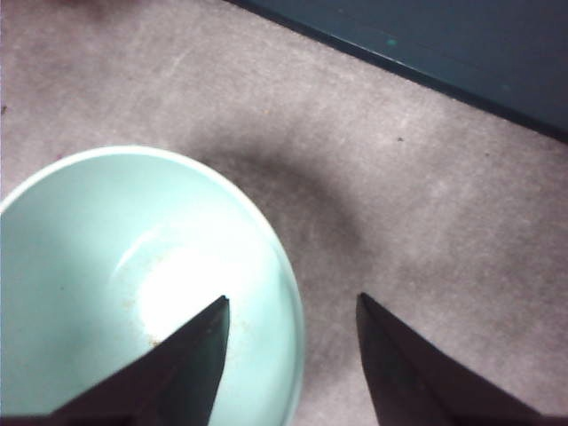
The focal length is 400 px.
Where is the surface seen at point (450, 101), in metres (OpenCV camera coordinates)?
(0.066, -0.045, 0.166)

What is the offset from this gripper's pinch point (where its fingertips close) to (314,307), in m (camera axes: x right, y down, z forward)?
(0.009, 0.010, 0.044)

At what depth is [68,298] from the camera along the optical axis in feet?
0.54

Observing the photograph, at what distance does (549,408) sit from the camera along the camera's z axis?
0.15m

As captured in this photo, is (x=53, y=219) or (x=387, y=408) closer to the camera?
(x=387, y=408)

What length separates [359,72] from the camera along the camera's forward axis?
0.569 feet

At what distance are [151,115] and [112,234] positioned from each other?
60 mm

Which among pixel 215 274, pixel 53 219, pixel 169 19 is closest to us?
pixel 53 219

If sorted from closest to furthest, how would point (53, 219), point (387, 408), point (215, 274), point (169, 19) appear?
point (387, 408) → point (53, 219) → point (215, 274) → point (169, 19)

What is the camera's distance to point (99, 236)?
163mm

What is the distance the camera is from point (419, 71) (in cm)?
16.3

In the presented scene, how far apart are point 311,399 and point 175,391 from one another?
0.10m

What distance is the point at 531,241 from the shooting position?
0.15 meters

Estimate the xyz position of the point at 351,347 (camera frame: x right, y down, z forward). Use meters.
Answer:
(0.024, 0.055, 0.162)

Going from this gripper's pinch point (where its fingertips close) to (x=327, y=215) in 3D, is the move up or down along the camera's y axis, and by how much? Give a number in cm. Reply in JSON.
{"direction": "up", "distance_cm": 2.8}

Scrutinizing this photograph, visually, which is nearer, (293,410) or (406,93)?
(293,410)

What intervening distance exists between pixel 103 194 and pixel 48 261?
0.03 metres

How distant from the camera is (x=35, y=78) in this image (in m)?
0.20

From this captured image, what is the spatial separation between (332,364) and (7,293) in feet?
0.41

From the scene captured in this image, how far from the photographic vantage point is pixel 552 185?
0.16 meters

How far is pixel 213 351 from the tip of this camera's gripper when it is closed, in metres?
0.03

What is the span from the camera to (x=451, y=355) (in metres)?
0.15

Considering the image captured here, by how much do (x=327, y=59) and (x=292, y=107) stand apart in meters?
0.03

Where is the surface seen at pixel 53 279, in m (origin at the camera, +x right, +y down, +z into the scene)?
(-0.093, 0.026, 0.158)

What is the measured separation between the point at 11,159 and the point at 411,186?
192 millimetres

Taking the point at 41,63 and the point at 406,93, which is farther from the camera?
the point at 41,63

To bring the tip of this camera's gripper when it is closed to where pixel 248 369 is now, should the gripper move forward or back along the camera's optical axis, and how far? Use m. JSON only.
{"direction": "forward", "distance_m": 0.033}
